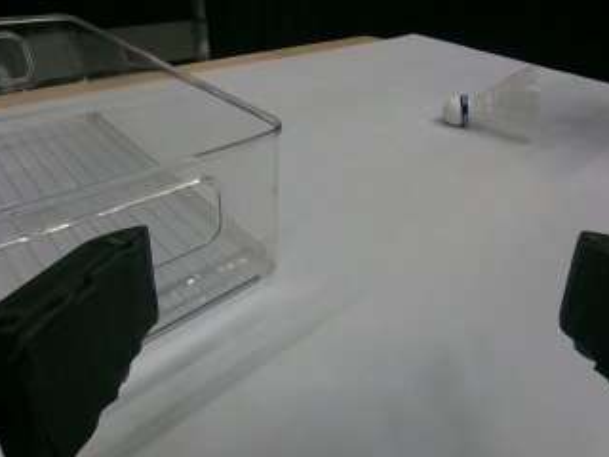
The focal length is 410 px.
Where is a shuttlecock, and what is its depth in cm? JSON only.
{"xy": [499, 109], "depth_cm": 37.8}
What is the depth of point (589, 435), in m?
0.155
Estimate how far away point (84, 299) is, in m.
0.065
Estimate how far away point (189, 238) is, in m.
0.229
